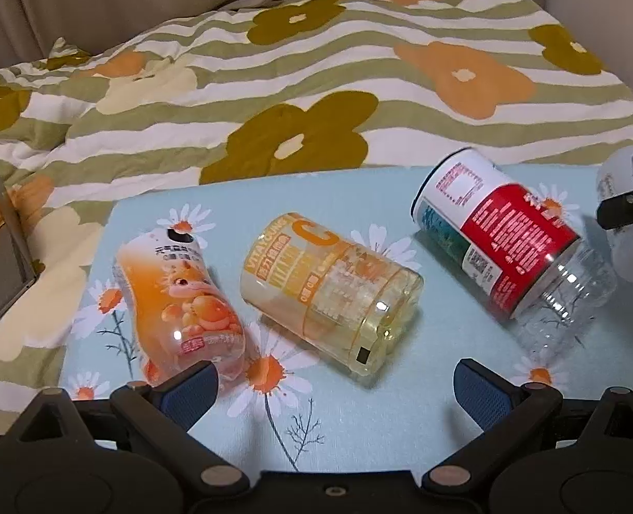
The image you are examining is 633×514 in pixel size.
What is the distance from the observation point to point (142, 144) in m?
0.65

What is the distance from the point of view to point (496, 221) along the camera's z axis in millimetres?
188

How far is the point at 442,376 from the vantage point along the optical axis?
0.645 feet

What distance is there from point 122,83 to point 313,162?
55.1 centimetres

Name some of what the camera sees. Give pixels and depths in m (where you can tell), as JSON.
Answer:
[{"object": "red-labelled clear cup", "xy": [500, 244]}, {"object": "yellow cup", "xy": [334, 291], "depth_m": 0.173}, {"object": "flowered striped quilt", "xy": [292, 72], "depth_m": 0.690}, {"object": "daisy tablecloth", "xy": [396, 415], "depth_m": 0.188}, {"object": "orange cup", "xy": [178, 301], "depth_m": 0.178}]

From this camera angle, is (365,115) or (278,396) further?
(365,115)

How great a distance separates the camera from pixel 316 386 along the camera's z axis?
0.665 ft

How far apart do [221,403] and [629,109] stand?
826 millimetres

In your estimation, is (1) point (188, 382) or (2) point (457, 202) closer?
(1) point (188, 382)

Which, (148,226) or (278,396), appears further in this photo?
(148,226)

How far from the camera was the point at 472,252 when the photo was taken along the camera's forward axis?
0.20m

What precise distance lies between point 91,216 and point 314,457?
573 millimetres

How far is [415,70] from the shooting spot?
605 mm

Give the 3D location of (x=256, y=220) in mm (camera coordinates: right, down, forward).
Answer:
(-43, -26, 275)

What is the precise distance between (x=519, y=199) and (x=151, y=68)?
875 mm

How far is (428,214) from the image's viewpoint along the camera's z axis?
22.0cm

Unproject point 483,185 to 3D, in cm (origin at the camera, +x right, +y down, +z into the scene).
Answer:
(9.1, -4.0, 19.7)

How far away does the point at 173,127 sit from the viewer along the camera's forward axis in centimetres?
66.0
